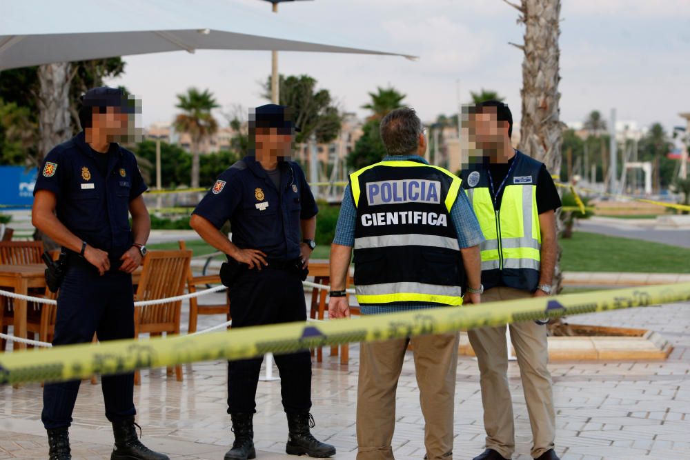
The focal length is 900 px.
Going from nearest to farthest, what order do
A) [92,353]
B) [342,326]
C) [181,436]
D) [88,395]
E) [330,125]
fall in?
[92,353] < [342,326] < [181,436] < [88,395] < [330,125]

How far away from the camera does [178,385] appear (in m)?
7.12

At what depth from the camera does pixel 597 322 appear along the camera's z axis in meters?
10.9

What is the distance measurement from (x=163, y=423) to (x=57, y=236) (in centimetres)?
185

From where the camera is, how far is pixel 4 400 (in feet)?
21.5

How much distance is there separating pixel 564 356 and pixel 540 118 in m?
2.32

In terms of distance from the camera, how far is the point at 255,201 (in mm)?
4914

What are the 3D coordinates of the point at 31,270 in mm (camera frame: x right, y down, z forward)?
(-2534, 323, 7277)

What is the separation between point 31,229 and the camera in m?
30.5

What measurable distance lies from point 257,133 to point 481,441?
2.25m

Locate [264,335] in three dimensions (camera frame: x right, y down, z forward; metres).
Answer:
(-0.18, 0.24, 2.05)

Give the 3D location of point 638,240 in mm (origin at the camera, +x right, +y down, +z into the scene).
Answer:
(8884, 313, 27250)

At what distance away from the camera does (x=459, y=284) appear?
420 centimetres

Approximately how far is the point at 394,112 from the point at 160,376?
13.3 ft

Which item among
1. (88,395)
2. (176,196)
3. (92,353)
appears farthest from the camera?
(176,196)

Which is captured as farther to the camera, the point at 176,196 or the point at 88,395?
the point at 176,196

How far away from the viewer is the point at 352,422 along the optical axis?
589 centimetres

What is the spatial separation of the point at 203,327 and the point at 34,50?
4025 millimetres

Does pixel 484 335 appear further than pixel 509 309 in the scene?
Yes

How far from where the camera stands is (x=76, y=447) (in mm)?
5207

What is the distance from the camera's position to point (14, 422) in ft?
19.1

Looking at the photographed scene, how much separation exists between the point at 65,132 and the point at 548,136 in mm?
7448

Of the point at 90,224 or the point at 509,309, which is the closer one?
the point at 509,309
